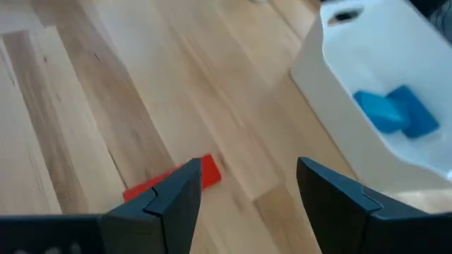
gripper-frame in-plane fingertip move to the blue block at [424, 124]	right by 0.223m, down by 0.037m
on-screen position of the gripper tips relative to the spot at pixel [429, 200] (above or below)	above
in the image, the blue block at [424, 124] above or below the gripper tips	above
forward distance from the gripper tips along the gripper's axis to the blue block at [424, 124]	0.162m
